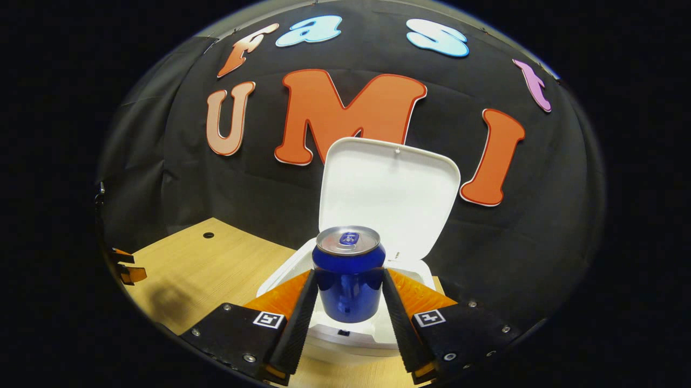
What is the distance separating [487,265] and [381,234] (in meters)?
0.511

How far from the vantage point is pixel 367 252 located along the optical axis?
0.388 feet

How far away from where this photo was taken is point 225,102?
1.238 feet

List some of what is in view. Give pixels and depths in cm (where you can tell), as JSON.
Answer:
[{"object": "blue metal pop can", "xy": [349, 280], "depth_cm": 11.1}, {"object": "white plastic garbage bin", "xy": [378, 334]}]

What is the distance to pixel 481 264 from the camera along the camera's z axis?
0.419 metres

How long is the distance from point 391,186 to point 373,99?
243 mm

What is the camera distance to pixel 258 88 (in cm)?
33.8

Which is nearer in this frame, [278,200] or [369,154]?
[369,154]

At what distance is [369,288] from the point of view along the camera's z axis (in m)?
0.119

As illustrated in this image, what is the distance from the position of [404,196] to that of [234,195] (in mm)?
602

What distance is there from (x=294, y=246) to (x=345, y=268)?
0.532 metres

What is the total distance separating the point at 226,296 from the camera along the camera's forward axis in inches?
11.72

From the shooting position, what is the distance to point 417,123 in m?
0.313

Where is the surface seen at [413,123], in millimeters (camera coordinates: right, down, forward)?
(139, -183, 316)

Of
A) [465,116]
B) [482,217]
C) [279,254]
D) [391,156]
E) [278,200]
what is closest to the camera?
[391,156]

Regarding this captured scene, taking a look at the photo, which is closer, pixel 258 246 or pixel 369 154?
pixel 369 154

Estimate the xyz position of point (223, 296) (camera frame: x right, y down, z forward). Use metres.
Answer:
(-0.327, 0.289, 0.293)

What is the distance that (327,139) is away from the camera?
36.9 cm
